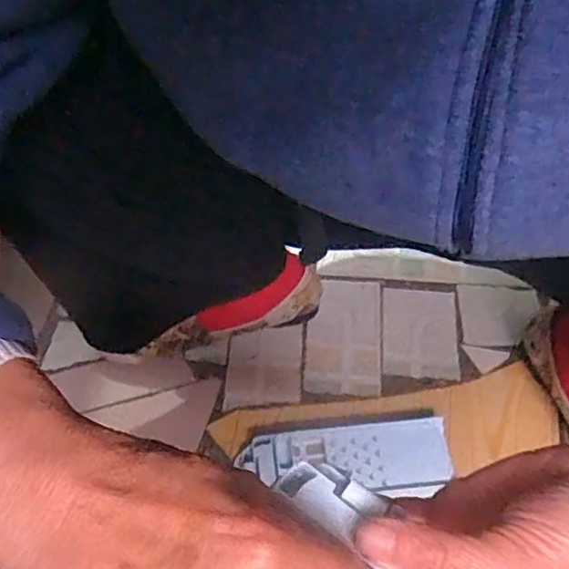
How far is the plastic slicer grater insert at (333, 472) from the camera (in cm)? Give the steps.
Endpoints: (234, 465), (448, 444)
Real size ≈ 19.5 cm
Size in pixels = √((448 − 234)² + (465 − 444)²) = 215 px
Focal length ≈ 620 px
Distance = focal length × real size / size in pixels = 620 × 19.5 / 215 = 56.2 cm
